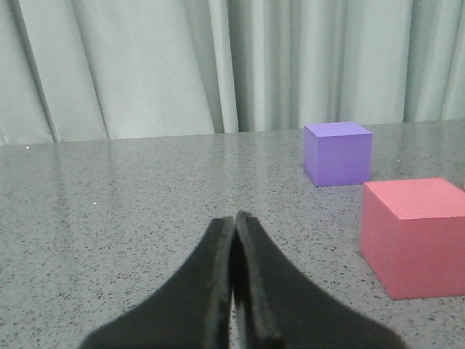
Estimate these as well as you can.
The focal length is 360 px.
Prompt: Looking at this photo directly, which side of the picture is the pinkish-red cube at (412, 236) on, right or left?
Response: right

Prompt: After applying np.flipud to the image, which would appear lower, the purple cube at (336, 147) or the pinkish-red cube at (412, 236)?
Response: the purple cube

